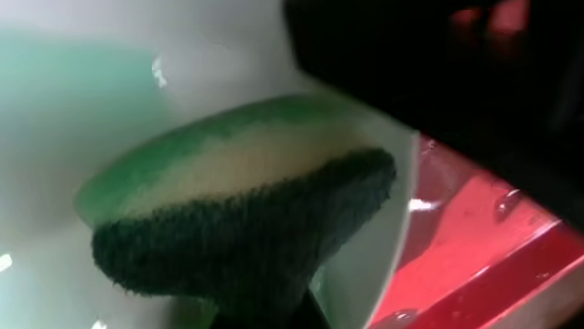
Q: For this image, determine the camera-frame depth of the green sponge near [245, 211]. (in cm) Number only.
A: 6.9
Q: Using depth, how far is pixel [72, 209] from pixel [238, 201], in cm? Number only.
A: 3.2
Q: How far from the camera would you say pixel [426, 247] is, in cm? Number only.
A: 14.4
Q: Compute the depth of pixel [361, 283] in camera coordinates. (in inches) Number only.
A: 4.7
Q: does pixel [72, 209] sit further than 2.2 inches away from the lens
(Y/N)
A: Y
